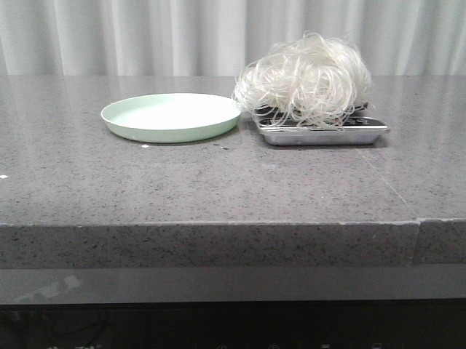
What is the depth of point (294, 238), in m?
0.263
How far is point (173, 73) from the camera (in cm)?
85.0
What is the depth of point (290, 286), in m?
0.304
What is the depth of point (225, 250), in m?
0.268
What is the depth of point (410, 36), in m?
0.815
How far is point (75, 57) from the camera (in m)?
0.834
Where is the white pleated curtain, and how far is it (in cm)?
(38, 38), 86.5 cm
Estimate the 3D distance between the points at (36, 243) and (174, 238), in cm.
10.1
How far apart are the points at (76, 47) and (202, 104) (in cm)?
45.8
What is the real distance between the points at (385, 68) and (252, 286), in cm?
77.9
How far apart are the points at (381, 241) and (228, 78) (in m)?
0.661
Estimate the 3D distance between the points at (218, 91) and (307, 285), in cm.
66.6
